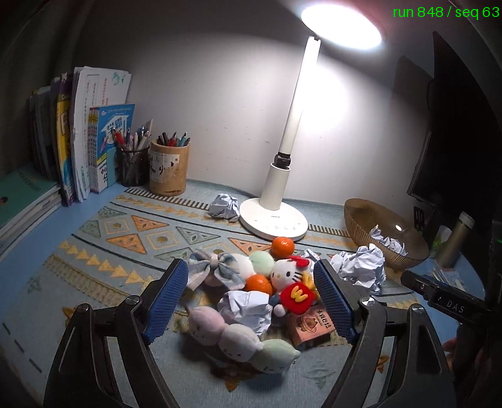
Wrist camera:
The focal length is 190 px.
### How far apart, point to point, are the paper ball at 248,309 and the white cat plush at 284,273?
~3.0 inches

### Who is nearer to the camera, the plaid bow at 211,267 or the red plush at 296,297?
the red plush

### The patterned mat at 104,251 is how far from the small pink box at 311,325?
~12.5 inches

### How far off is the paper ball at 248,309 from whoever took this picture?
~6.7 inches

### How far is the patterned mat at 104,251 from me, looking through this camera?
~9.4 inches

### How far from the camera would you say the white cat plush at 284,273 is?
~9.0 inches

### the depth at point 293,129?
~14.4 inches

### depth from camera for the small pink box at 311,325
~7.7 inches

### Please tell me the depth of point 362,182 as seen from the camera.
~19.0 inches

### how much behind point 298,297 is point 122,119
~6.9 inches

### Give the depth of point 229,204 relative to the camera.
~15.2 inches

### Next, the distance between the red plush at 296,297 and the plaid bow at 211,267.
~4.3 inches

